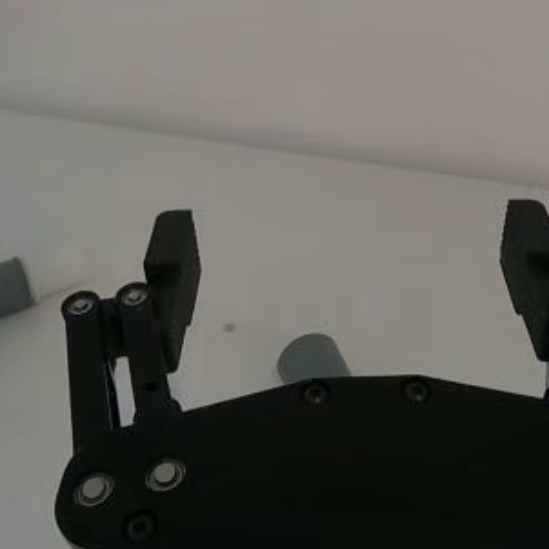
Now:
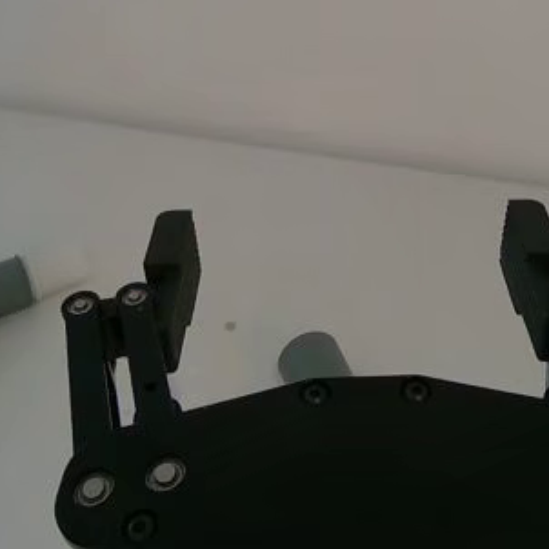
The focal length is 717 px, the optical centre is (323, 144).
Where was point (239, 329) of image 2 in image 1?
[238, 331]
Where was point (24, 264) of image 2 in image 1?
[23, 265]
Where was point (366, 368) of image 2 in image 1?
[365, 368]
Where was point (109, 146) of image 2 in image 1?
[109, 147]
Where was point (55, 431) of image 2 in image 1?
[54, 432]
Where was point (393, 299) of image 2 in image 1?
[393, 299]
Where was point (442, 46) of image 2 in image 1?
[442, 46]
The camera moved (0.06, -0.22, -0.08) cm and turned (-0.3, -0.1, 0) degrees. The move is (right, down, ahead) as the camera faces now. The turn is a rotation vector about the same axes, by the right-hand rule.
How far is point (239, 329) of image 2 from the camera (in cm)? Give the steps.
Match in image 1: (238, 331)
Lens distortion: small
Without the rotation = (238, 331) rotated by (0.3, 0.1, 0) degrees = (239, 327)
Shift in y = 327 - 329 = -2 px, too small to triangulate
Estimated depth ≈ 35.5 cm
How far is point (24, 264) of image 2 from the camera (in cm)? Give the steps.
Match in image 1: (23, 265)
Lens distortion: small
Without the rotation = (23, 265) rotated by (0.3, 0.1, 0) degrees = (25, 261)
Shift in y = 261 - 264 = -3 px, too small to triangulate
Estimated depth ≈ 35.4 cm
